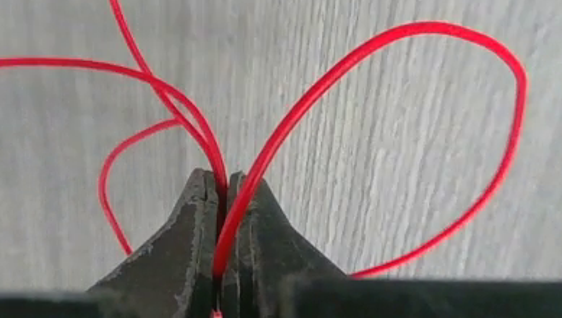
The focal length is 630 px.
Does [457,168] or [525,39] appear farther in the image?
[457,168]

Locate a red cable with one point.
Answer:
(447, 29)

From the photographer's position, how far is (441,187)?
223 mm

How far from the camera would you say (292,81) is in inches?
8.02

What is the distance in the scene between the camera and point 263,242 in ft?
0.32

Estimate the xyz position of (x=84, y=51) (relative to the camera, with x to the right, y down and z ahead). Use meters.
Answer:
(-0.065, -0.035, 0.199)

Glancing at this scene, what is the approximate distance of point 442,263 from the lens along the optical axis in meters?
0.24

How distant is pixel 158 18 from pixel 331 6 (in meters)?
0.06

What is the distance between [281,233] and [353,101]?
11.1 cm

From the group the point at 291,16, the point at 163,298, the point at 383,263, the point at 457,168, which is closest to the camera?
the point at 163,298

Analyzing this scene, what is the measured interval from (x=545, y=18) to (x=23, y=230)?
0.20 m

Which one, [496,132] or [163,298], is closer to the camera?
[163,298]

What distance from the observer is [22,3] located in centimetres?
19.1

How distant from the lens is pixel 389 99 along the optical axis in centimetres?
20.6

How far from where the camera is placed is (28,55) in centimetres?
20.0

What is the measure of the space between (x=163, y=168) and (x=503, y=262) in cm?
12.9

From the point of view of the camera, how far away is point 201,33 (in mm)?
196

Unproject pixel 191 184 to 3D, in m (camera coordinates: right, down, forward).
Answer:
(-0.019, 0.005, 0.133)
